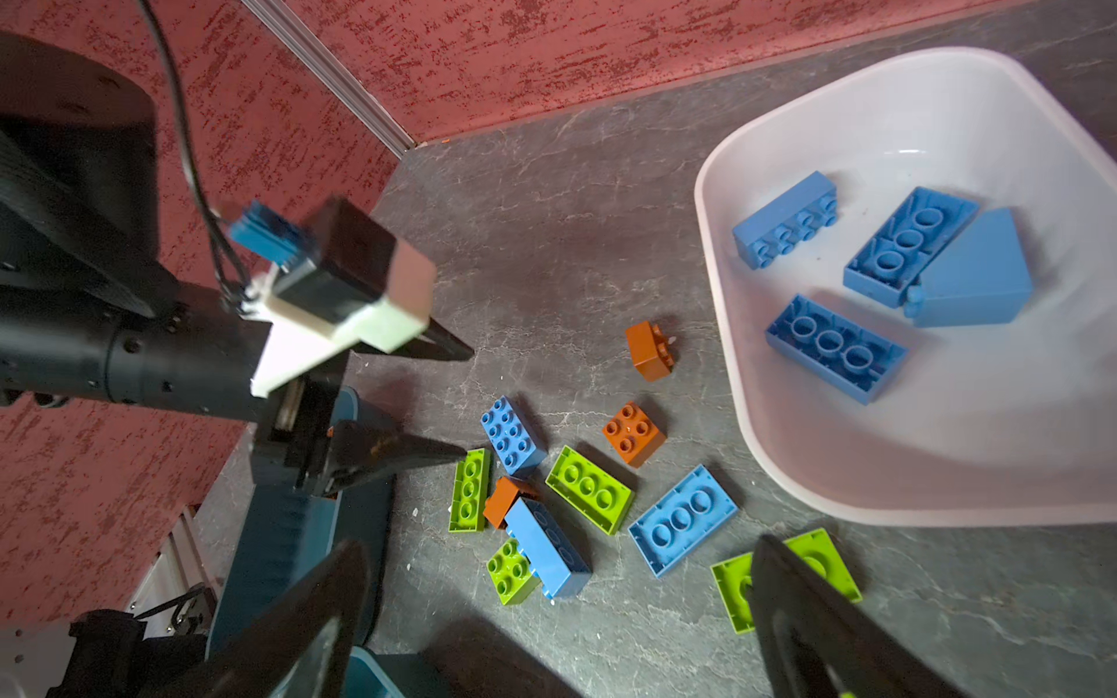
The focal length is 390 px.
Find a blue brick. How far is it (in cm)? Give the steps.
Pixel: (696, 507)
Opposite edges: (641, 553), (720, 486)
Span in the image = sqrt((720 - 641)^2 + (553 - 486)^2) = 104 px
Actual span ≈ 6.5 cm
Depth = focal length * actual span / span in the image = 390 * 6.5 / 104 = 24.4 cm
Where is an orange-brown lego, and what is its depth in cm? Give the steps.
Pixel: (630, 430)
Opposite edges: (615, 417), (651, 453)
Span in the image = sqrt((651 - 615)^2 + (453 - 417)^2) = 51 px
Actual span ≈ 3.4 cm
Depth = focal length * actual span / span in the image = 390 * 3.4 / 51 = 26.0 cm
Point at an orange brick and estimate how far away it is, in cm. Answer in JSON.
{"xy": [509, 490], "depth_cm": 29.8}
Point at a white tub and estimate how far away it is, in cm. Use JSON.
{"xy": [983, 442], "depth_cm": 19.6}
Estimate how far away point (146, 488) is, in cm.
61.5
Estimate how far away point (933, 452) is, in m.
0.20
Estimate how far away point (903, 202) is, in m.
0.24
